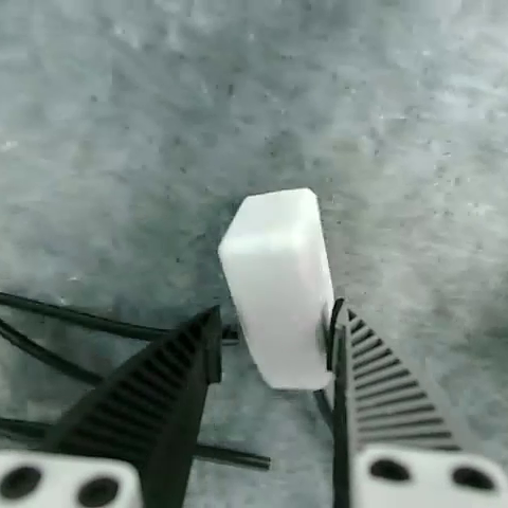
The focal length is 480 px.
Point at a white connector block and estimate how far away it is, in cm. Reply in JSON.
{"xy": [272, 248], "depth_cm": 10.8}
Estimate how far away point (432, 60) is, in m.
0.12
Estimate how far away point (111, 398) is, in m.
0.09
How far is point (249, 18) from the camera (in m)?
0.12
